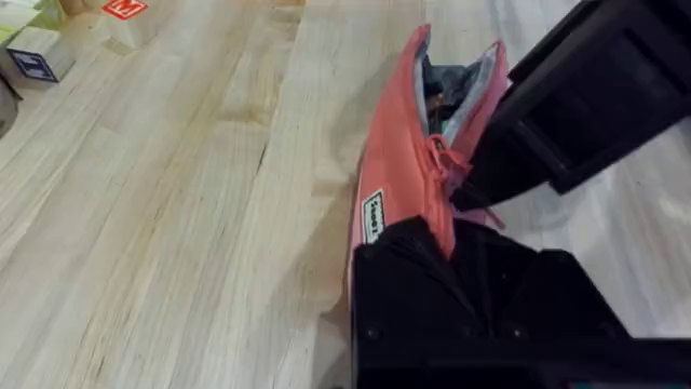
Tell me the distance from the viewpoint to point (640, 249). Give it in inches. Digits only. 12.2
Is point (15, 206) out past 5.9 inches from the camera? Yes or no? Yes.
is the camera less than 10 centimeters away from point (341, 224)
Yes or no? No.
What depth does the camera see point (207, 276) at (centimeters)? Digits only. 25.8
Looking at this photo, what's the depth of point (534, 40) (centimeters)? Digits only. 45.0
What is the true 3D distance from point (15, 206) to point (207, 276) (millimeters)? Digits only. 144
